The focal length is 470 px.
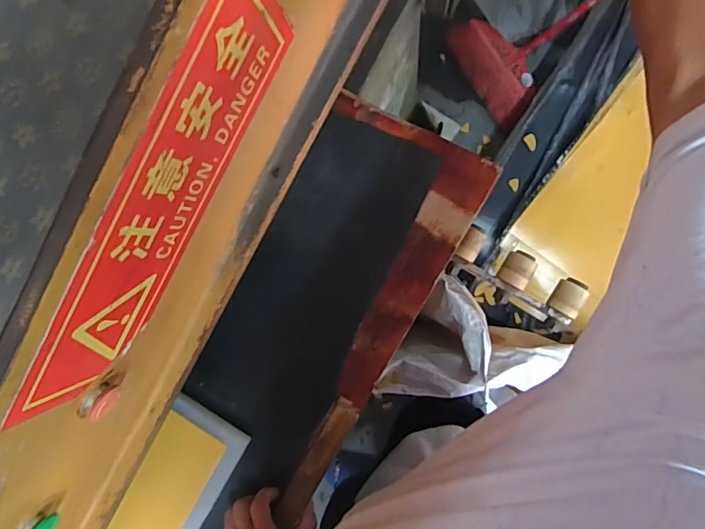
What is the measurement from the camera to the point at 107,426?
19.49 inches

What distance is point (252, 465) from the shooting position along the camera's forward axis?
2.111ft

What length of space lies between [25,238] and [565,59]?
4.198 feet

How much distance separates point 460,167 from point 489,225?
67.3 centimetres

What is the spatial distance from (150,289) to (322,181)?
0.925 ft

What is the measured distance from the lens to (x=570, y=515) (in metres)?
0.21

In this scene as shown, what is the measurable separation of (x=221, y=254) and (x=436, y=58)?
3.764 feet

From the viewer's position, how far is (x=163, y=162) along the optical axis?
0.33m

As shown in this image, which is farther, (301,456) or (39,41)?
(301,456)

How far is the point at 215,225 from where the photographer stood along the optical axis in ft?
1.57

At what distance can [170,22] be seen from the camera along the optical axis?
10.38 inches

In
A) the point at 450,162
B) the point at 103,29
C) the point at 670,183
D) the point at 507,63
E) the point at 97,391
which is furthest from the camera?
the point at 507,63

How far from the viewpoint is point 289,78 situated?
459 millimetres

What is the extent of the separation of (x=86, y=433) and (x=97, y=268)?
0.751 ft

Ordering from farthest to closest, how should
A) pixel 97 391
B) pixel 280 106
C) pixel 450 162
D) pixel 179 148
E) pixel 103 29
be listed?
pixel 450 162 > pixel 280 106 > pixel 97 391 > pixel 179 148 > pixel 103 29

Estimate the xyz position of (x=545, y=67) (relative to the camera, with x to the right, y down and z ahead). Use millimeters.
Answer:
(563, -579, 1405)

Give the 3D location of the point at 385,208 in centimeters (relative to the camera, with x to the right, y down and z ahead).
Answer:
(4.2, -7.2, 61.0)

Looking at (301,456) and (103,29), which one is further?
(301,456)

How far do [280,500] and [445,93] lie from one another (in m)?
1.23

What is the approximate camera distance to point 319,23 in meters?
0.45

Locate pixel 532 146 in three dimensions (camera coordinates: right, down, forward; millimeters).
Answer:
(458, -301, 1224)

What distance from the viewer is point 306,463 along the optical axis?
611mm

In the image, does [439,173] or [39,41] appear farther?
[439,173]
